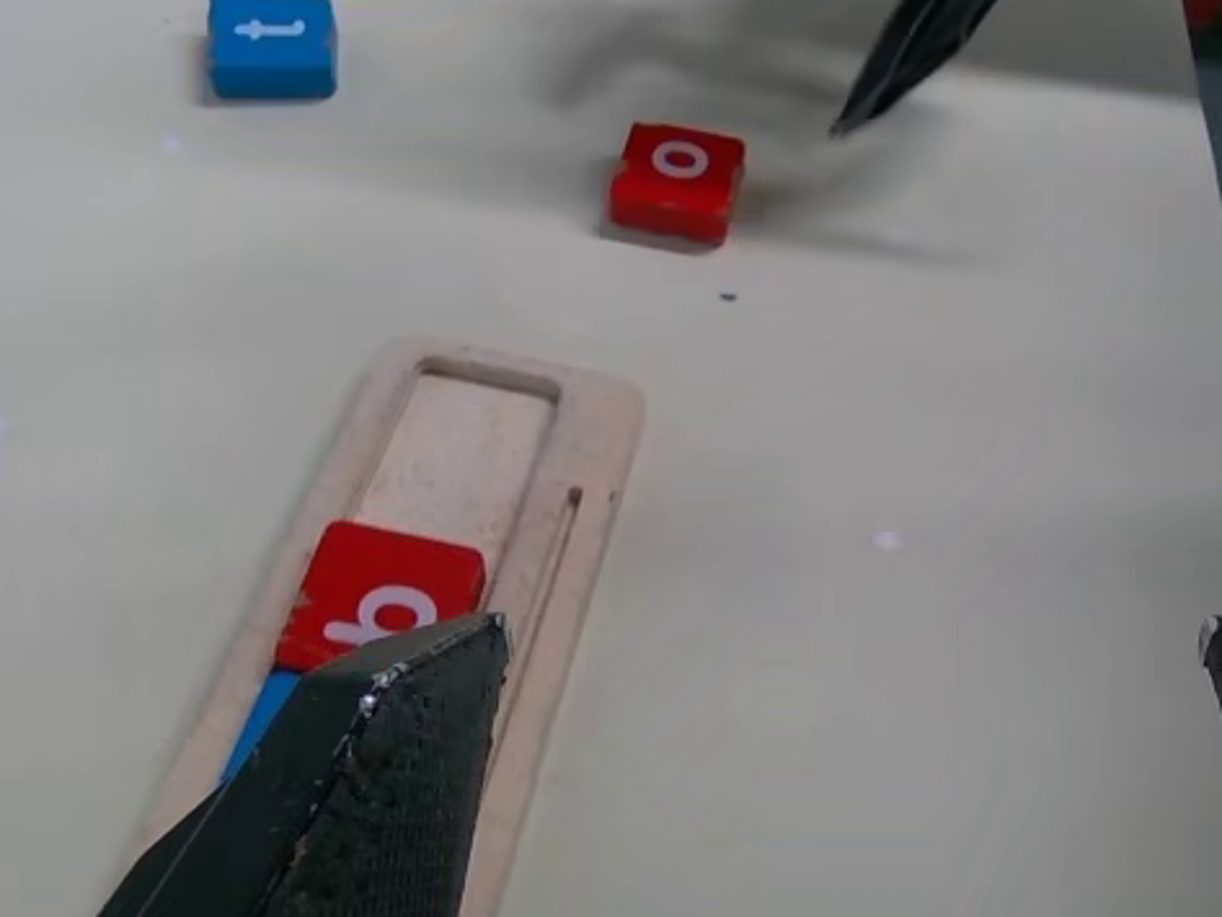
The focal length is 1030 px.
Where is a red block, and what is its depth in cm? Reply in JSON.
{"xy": [675, 184], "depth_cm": 25.1}
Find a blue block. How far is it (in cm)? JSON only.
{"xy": [275, 42], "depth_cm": 25.2}
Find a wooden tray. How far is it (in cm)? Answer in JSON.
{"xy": [497, 455], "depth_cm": 21.4}
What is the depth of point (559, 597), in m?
0.199
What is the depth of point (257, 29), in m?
0.253
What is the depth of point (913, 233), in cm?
26.6
